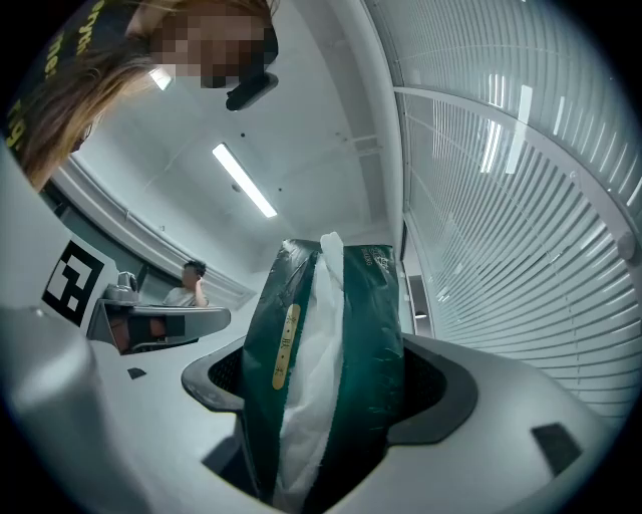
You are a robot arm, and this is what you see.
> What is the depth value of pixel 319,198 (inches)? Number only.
101.4
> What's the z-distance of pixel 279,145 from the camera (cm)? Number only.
179.3
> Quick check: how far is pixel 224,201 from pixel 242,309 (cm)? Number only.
216.2
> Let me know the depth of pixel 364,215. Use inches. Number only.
111.3
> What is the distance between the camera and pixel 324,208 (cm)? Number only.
276.7
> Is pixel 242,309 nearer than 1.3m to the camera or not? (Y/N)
N
